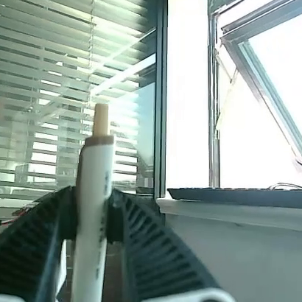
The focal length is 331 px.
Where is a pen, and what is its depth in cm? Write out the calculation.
Pixel: (94, 170)
Endpoints: (77, 206), (108, 208)
Size in pixels = √((108 - 77)² + (208 - 206)²) = 31 px
Physical size ≈ 1.1 cm
Depth = focal length · physical size / size in pixels = 331 · 1.1 / 31 = 11.7 cm
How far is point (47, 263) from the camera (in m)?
0.088
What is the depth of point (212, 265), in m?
0.603
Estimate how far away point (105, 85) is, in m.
0.747
